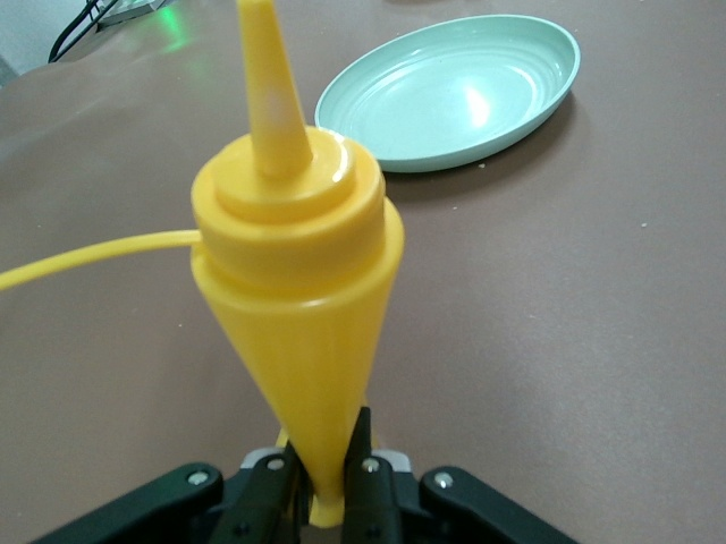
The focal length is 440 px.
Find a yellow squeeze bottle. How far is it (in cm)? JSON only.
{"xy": [296, 260], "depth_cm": 7.6}
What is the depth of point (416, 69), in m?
0.387
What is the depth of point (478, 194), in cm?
27.8
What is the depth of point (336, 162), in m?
0.079
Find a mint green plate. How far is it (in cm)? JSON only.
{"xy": [457, 90], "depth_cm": 35.3}
